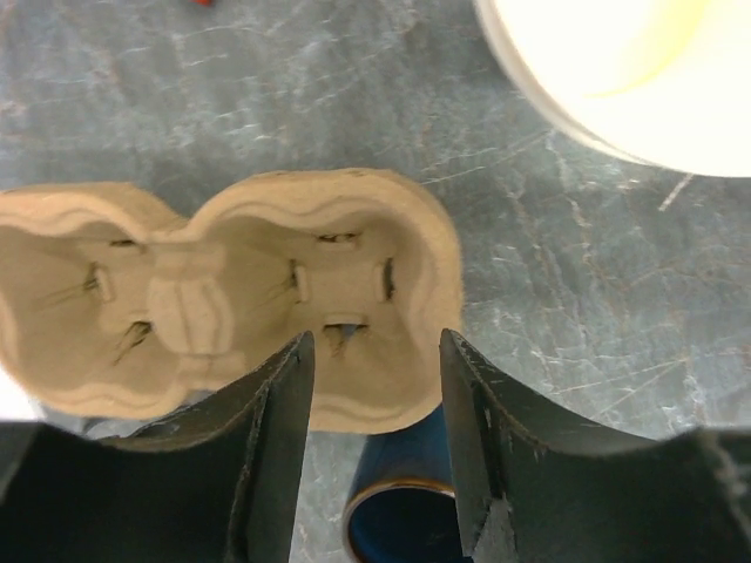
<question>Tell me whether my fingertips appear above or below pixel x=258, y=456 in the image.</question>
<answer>Above</answer>
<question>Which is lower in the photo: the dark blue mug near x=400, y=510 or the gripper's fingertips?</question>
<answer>The dark blue mug near x=400, y=510</answer>
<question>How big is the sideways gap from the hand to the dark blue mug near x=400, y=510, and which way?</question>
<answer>Right 10 mm</answer>
